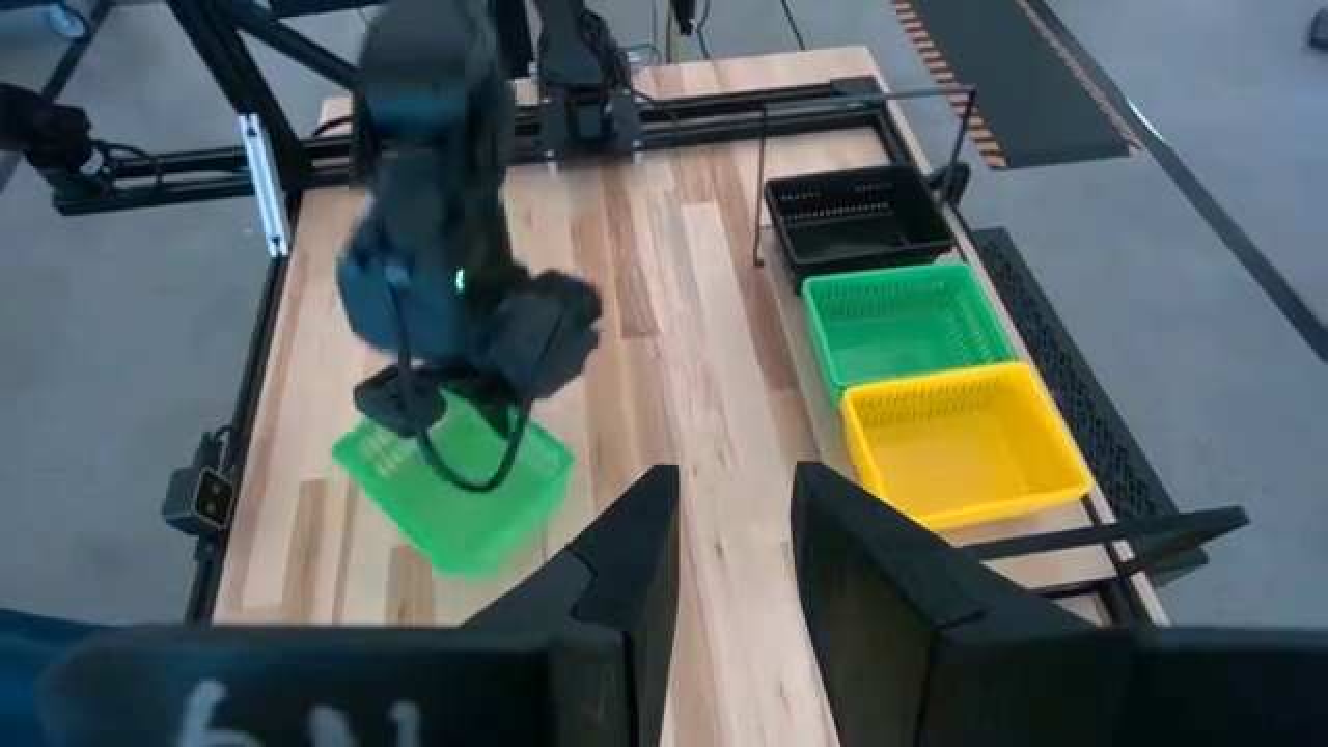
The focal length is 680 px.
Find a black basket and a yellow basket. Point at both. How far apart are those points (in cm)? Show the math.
Black basket: pixel (855, 216), depth ≈ 71.5 cm
Yellow basket: pixel (965, 455), depth ≈ 54.9 cm
Offset across the image ≈ 23.9 cm
Depth offset = 71.5 − 54.9 = 16.6 cm
Straight-line distance = √(offset across the image² + depth offset²) = √(23.9² + 16.6²) = 29.1 cm
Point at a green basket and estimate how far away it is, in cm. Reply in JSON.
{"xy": [905, 322], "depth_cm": 63.7}
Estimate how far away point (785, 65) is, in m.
0.95
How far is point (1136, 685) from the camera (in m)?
0.04
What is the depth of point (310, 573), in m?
0.56
